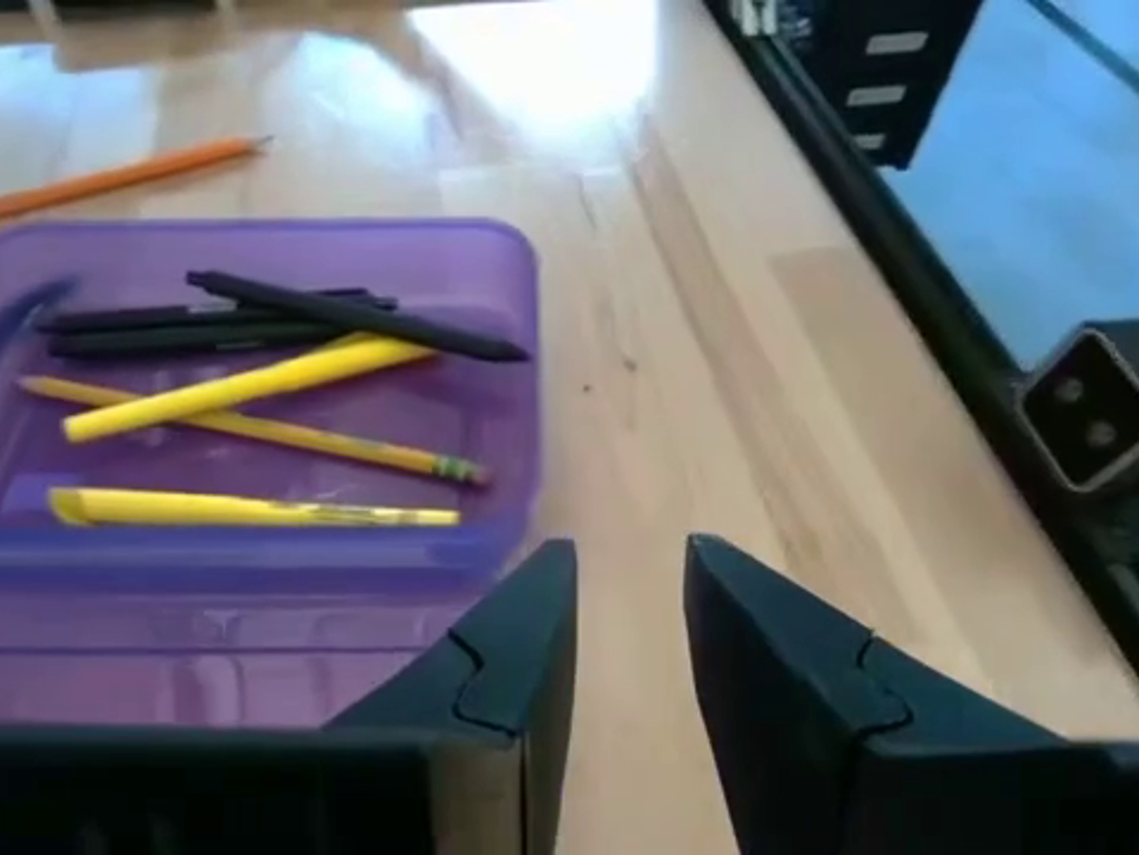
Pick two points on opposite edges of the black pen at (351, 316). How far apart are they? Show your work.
Actual span ≈ 14.3 cm
Opposite edges: (189, 280), (527, 355)
Apparent span = √((527 − 189)² + (355 − 280)²) = 346 px
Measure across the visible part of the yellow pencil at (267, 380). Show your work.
Actual span ≈ 12.5 cm
Opposite edges: (65, 434), (409, 343)
Apparent span = √((409 − 65)² + (434 − 343)²) = 356 px
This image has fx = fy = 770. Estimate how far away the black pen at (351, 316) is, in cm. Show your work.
Depth = focal length × actual span ÷ apparent span = 770 × 14.3 ÷ 346 = 31.8 cm
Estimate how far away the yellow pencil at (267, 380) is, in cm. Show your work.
Depth = focal length × actual span ÷ apparent span = 770 × 12.5 ÷ 356 = 27.0 cm
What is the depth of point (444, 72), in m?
0.444
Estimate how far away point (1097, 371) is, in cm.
24.8
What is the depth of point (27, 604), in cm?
24.3
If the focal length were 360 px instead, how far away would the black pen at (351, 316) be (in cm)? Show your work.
Depth = focal length × actual span ÷ apparent span = 360 × 14.3 ÷ 346 = 14.9 cm
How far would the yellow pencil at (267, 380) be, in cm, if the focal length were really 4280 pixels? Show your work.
Depth = focal length × actual span ÷ apparent span = 4280 × 12.5 ÷ 356 = 150.3 cm
